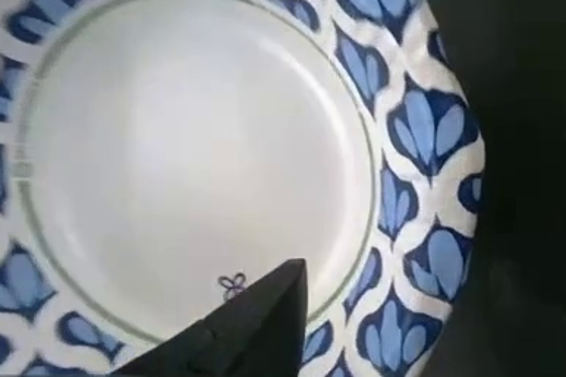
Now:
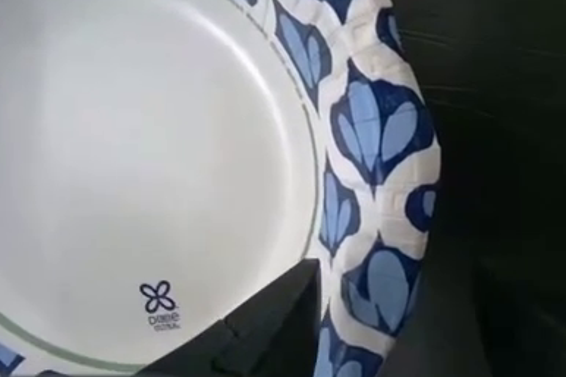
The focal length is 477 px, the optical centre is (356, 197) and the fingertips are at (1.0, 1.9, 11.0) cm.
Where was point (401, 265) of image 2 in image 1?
[455, 241]
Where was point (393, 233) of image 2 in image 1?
[448, 215]
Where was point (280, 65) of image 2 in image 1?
[338, 79]
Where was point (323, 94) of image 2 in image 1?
[379, 103]
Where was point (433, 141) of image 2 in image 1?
[478, 136]
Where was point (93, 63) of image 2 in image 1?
[177, 89]
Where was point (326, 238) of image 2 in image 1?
[385, 226]
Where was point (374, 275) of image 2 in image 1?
[434, 251]
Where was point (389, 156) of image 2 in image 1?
[442, 151]
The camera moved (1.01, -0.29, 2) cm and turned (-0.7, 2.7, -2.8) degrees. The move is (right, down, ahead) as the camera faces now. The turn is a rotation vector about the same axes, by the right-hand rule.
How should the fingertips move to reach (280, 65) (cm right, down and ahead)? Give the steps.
Match in image 1: (338, 79)
Lens distortion: small
Without the rotation = (338, 79) rotated by (0.7, -2.7, 2.8) degrees = (321, 71)
Parallax in x = 321 - 280 = 41 px
Pixels from centre = 321 - 356 = -35 px
Depth = (focal length * move right - pixels from centre * move ahead) / parallax = (477 * 1.01 - (-35) * 2) / 41 = (481.77 - (-70)) / 41 = 551.77 / 41 = 13.5 cm
Right of the camera = (x - centre x) * depth / focal length = (280 - 356) * 13.5 / 477 = -2.2 cm
Down from the camera = (y - centre y) * depth / focal length = (65 - 197) * 13.5 / 477 = -3.7 cm
Offset = (right, down, depth) - fingertips = (-2.2, -3.7, 13.5) - (1.0, 1.9, 11.0) = (-3.2, -5.6, 2.5) cm
Between the fingers? no
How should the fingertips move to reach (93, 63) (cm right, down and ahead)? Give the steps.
Match in image 1: (177, 89)
Lens distortion: small
Without the rotation = (177, 89) rotated by (0.7, -2.7, 2.8) degrees = (156, 71)
Parallax in x = 156 - 93 = 63 px
Pixels from centre = 156 - 356 = -200 px
Depth = (focal length * move right - pixels from centre * move ahead) / parallax = (477 * 1.01 - (-200) * 2) / 63 = (481.77 - (-400)) / 63 = 881.77 / 63 = 14.0 cm
Right of the camera = (x - centre x) * depth / focal length = (93 - 356) * 14.0 / 477 = -7.7 cm
Down from the camera = (y - centre y) * depth / focal length = (63 - 197) * 14.0 / 477 = -3.9 cm
Offset = (right, down, depth) - fingertips = (-7.7, -3.9, 14.0) - (1.0, 1.9, 11.0) = (-8.7, -5.8, 3.0) cm
Between the fingers? no
